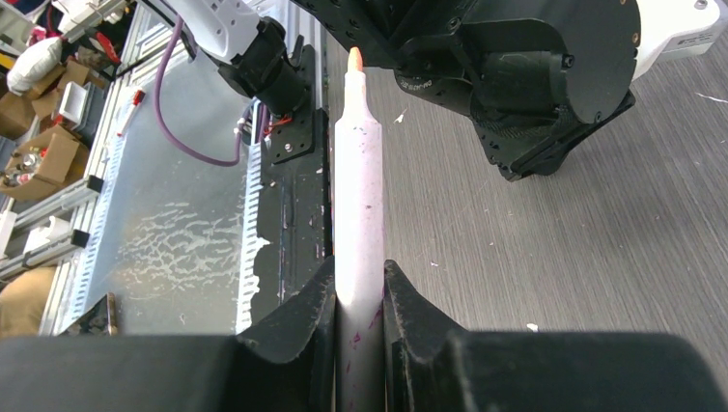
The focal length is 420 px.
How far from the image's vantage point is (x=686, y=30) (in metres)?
0.228

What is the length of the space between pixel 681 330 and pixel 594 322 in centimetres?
5.5

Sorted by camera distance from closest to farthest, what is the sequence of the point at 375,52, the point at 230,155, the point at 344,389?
the point at 344,389
the point at 375,52
the point at 230,155

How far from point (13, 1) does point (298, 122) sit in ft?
4.778

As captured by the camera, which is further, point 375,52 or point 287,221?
point 287,221

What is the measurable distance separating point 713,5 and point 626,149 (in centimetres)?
14.8

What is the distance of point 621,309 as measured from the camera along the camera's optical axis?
0.312 m

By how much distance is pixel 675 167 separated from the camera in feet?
1.094

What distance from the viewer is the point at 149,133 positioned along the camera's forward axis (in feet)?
2.604

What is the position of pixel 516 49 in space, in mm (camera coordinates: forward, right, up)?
(181, 66, 68)

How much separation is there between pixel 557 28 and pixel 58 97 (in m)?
3.579

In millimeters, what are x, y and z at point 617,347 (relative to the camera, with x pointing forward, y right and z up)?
(33, 20, -11)

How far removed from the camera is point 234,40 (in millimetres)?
464

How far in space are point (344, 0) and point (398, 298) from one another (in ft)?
0.470

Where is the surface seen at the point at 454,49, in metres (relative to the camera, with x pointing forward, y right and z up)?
(0.195, 0.042, 0.073)

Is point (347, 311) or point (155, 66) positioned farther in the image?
point (155, 66)

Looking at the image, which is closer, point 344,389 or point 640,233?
point 344,389

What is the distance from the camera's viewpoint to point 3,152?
3221mm

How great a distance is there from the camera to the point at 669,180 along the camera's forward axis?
33.2 cm

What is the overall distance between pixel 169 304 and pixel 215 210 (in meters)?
0.142

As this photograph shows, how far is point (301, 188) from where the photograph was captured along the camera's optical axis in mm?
533

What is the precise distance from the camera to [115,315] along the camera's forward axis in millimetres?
617

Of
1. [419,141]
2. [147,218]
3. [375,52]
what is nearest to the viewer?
[375,52]
